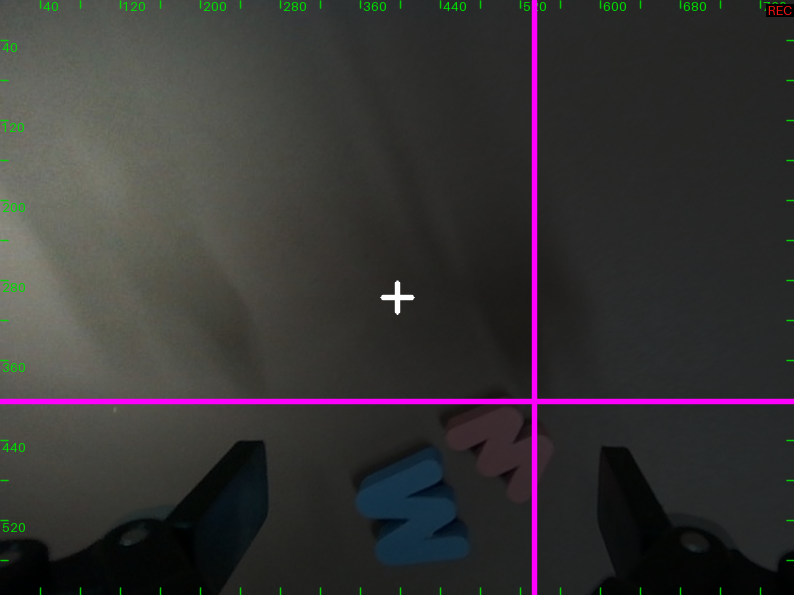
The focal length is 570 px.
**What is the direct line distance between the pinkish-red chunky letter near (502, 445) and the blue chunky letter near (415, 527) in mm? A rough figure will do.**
approximately 40 millimetres

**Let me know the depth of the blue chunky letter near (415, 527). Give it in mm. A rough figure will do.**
approximately 184 millimetres

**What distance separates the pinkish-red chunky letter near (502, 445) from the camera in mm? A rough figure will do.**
approximately 180 millimetres

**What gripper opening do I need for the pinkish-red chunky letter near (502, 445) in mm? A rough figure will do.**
approximately 33 millimetres

